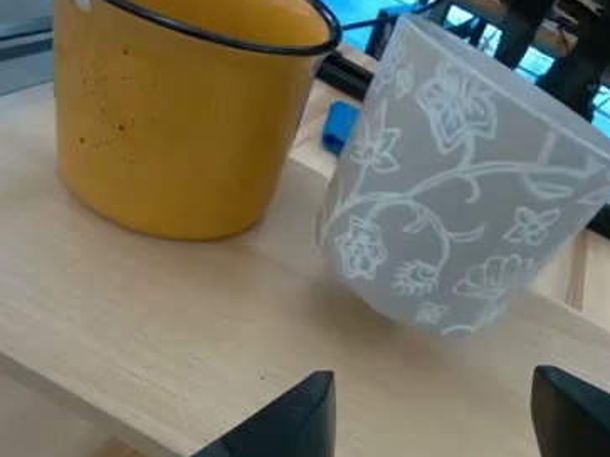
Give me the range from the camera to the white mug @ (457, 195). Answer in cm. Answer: 17.7 centimeters.
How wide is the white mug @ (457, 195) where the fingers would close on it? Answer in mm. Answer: 82 millimeters.
